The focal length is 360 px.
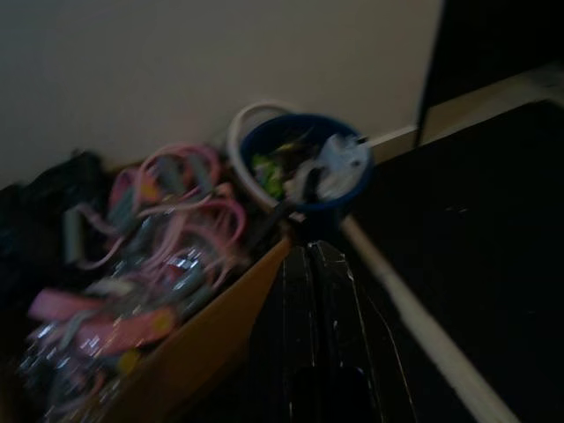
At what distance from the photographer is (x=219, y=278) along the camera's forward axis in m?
0.618

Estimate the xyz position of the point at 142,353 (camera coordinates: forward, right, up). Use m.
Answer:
(0.545, -0.219, -0.219)

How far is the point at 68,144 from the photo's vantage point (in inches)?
29.64

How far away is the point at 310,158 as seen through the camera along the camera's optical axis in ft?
2.880

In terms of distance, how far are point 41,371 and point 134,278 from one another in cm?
18.3

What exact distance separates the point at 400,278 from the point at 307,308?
908 millimetres

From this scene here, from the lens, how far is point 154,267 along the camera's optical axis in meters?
0.641

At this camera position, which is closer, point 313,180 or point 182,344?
point 182,344

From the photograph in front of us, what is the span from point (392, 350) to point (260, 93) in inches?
33.48

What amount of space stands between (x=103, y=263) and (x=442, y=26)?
988 millimetres

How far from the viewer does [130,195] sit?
65.2cm

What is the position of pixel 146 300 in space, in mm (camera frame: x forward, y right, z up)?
(601, -234, -150)

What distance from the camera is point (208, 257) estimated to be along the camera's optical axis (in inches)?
24.89

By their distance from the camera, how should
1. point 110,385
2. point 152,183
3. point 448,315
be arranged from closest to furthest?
point 110,385
point 152,183
point 448,315

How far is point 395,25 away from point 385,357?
969 mm

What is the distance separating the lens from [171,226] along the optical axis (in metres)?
0.659

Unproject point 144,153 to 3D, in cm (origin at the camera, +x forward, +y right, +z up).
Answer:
(84.5, -33.4, 13.3)

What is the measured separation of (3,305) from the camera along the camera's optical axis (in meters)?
0.653

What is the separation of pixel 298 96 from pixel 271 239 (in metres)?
0.411

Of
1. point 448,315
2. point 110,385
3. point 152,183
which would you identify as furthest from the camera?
point 448,315

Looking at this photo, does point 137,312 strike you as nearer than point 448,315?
Yes

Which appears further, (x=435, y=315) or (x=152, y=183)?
(x=435, y=315)

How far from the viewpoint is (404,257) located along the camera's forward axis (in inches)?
37.85
